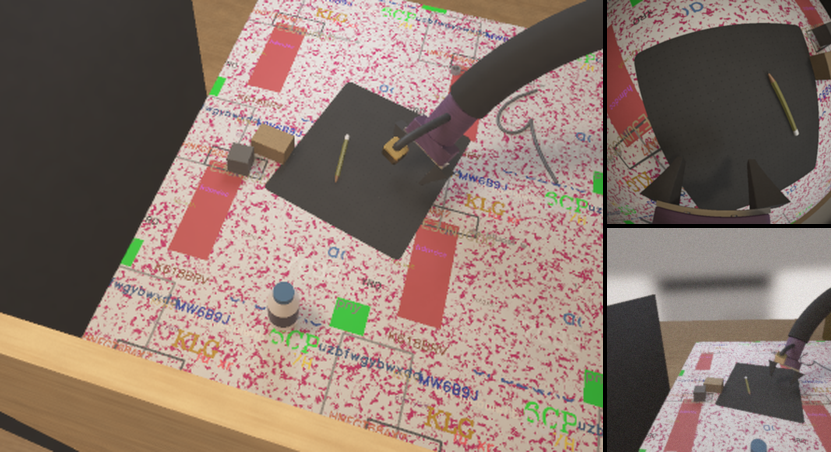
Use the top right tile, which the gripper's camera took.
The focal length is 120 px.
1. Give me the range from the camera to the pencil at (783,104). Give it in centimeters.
14.8 cm
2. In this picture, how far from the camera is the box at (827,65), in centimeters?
12.0 cm
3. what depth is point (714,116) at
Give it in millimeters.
146 mm
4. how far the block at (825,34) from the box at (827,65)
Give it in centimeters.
7.2 cm
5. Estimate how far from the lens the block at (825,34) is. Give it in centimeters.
11.8 cm
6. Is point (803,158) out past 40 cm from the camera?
no
